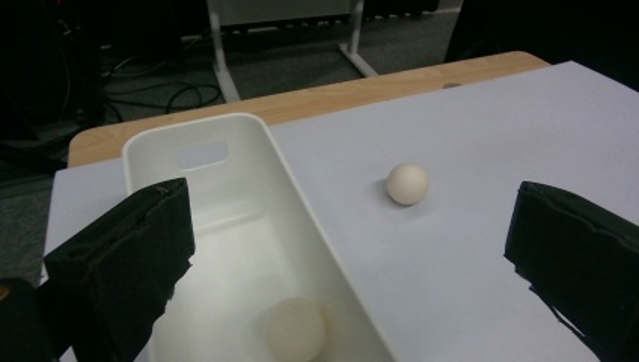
Query: Is the small cream-white ball seen at <407, 180> more than 0.07 metres in width?
Result: no
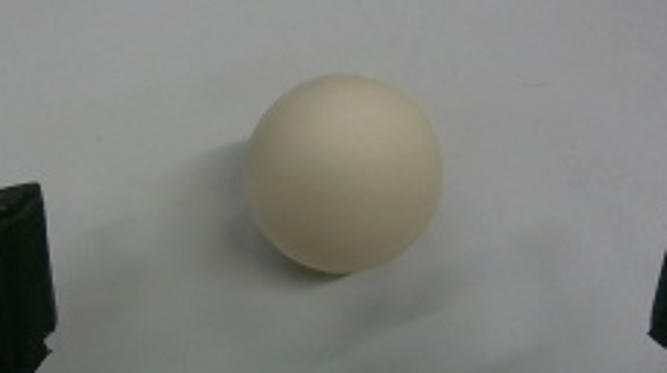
Query: Is the white ball more than 0.07 metres in width?
Result: no
